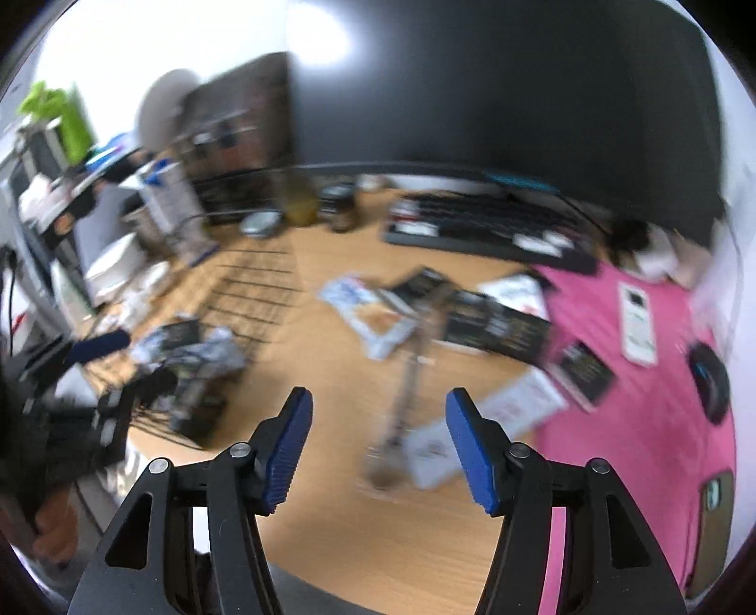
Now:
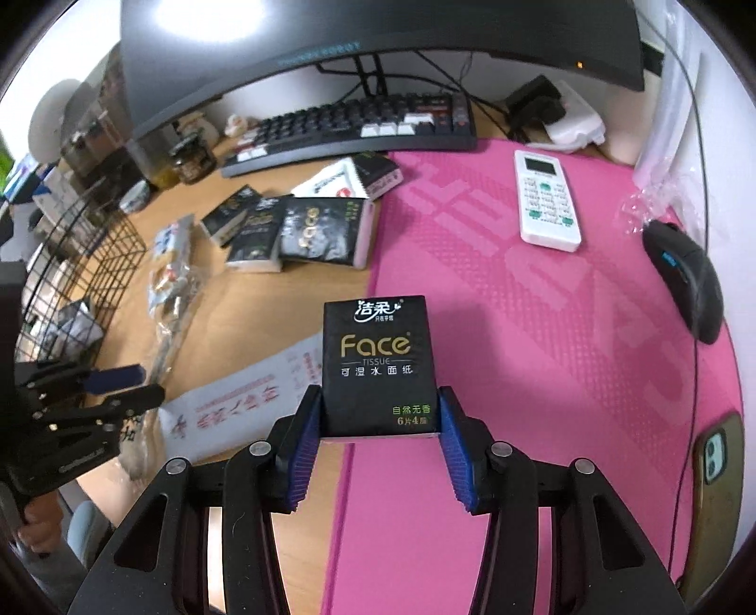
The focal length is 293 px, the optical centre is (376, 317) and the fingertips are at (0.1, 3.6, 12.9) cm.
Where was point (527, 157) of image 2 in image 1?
[629, 290]
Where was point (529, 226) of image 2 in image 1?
[628, 348]
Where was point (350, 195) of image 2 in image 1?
[537, 314]
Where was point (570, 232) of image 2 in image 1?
[651, 354]
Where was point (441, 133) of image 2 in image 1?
[575, 259]
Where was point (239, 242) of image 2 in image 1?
[452, 327]
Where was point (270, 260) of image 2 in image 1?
[479, 350]
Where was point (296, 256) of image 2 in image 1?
[500, 351]
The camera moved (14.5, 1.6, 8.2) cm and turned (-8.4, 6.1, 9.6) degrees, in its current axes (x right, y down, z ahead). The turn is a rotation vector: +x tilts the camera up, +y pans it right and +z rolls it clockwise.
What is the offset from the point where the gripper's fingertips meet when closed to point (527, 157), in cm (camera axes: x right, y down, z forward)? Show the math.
In image 1: (629, 290)
Lens distortion: too large to triangulate
Depth by eye ~ 20.7 cm
Right of the camera ~ 13.5 cm
Down from the camera ~ -14.2 cm
Offset = (right, down, depth) - fingertips = (13.5, -14.2, 20.7) - (0.1, 3.6, 12.9) = (13.4, -17.8, 7.8) cm
Between the fingers? no
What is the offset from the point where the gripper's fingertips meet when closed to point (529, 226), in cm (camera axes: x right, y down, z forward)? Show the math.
In image 1: (628, 348)
Lens distortion: too large to triangulate
Depth by eye ~ 17.0 cm
Right of the camera ~ 10.3 cm
Down from the camera ~ -6.0 cm
Offset = (right, down, depth) - fingertips = (10.3, -6.0, 17.0) - (0.1, 3.6, 12.9) = (10.2, -9.6, 4.1) cm
Between the fingers? no
